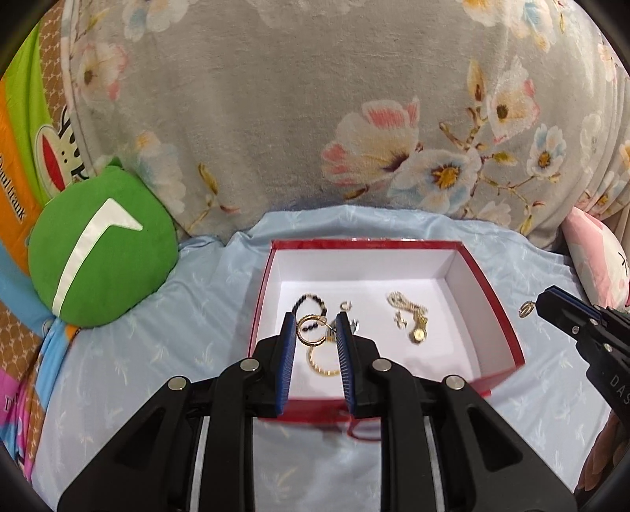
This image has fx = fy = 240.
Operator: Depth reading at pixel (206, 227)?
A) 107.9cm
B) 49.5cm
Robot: B
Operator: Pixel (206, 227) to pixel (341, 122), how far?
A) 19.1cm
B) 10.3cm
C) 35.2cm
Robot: C
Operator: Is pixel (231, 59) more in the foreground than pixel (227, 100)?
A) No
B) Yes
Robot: B
